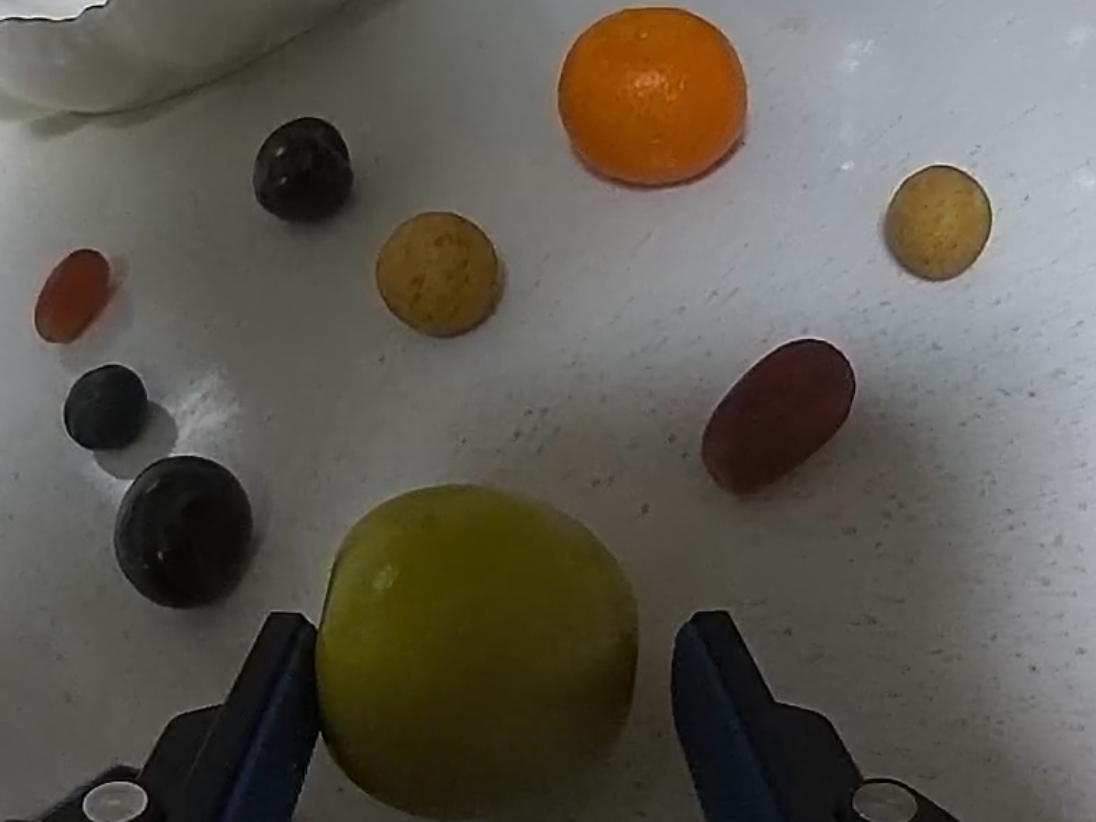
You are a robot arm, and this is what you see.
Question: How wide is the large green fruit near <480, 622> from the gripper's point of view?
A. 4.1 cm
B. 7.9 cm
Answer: A

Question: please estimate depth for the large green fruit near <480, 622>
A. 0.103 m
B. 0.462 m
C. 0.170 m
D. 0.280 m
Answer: A

